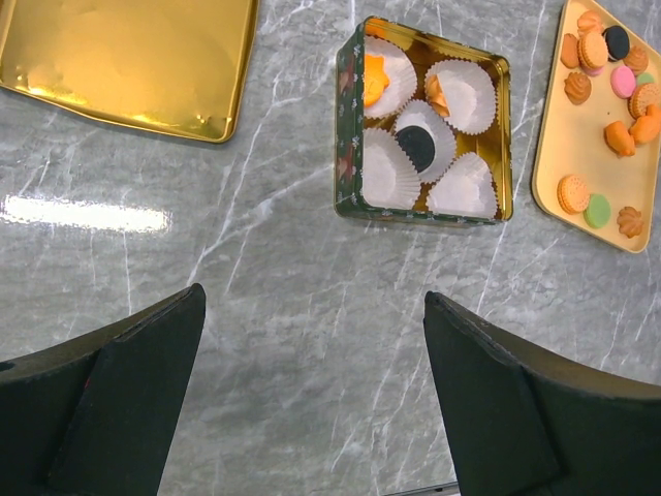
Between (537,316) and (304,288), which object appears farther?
(537,316)

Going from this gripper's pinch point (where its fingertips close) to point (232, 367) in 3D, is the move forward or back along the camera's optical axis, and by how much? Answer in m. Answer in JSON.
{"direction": "forward", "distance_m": 0.184}

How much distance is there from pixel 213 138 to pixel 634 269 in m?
0.57

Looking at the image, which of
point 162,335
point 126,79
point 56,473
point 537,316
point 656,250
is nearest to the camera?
point 56,473

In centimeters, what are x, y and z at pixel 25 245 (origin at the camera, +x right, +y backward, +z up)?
(-21.5, -28.3, 0.4)

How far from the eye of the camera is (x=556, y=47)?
1.687 feet

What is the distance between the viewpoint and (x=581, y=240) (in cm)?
51.3

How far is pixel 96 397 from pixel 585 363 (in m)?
0.57

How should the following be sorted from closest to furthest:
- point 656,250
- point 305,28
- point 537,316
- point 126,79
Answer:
point 126,79
point 305,28
point 537,316
point 656,250

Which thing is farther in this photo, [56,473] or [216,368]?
[216,368]

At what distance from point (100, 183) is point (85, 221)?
3.1 centimetres

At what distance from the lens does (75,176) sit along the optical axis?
0.30 meters

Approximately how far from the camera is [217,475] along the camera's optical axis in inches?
12.74

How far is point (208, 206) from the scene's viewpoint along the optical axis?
0.33 meters

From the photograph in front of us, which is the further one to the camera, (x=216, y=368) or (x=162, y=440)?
(x=216, y=368)

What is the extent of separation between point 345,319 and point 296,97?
8.26 inches

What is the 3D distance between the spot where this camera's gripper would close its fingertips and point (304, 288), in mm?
214

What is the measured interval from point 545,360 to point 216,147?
31.2 centimetres

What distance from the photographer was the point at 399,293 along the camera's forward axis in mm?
400

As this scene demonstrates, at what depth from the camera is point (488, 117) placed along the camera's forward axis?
1.376ft

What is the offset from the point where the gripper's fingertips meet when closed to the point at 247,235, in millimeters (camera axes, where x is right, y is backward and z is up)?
(-64, -196, 31)

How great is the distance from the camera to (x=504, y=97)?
41.0cm

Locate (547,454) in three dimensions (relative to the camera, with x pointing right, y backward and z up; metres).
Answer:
(0.036, -0.066, -0.034)

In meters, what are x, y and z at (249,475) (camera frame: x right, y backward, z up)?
(-0.066, -0.333, -0.187)

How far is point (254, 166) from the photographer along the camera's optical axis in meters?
0.35

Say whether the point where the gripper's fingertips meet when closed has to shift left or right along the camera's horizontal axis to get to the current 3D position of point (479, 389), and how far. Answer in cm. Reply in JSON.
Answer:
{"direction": "right", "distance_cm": 4.2}

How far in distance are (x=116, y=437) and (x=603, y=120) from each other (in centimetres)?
65.6
